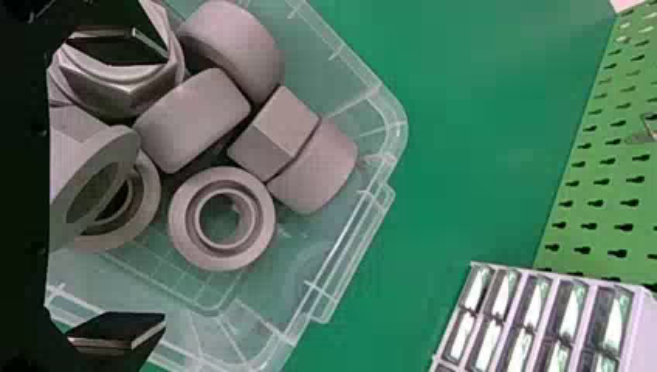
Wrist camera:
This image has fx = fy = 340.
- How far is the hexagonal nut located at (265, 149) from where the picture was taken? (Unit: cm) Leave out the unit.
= 31.1
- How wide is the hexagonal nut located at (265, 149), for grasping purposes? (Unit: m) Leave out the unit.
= 0.049
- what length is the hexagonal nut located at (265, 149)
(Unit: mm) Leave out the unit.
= 85
